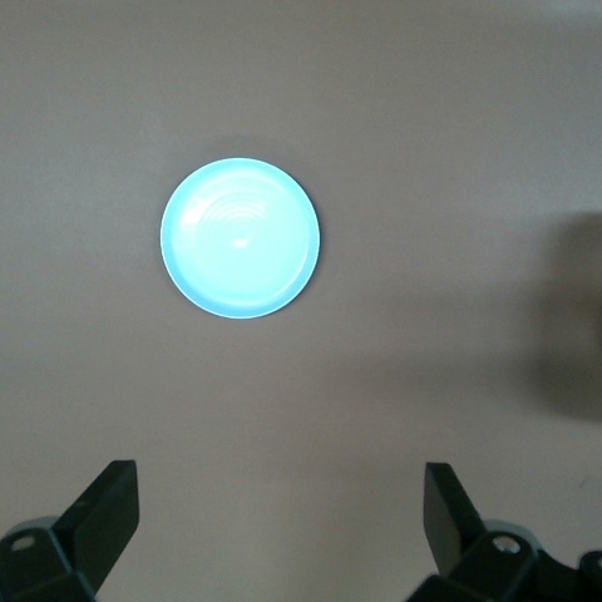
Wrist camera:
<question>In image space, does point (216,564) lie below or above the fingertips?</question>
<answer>below</answer>
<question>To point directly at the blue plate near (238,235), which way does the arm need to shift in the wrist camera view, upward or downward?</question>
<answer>up</answer>
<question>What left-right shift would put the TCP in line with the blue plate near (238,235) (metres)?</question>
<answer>left 0.076</answer>
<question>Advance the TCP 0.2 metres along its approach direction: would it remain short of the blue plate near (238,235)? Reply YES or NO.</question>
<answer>YES</answer>
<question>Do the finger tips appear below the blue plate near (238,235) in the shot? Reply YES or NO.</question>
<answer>YES</answer>
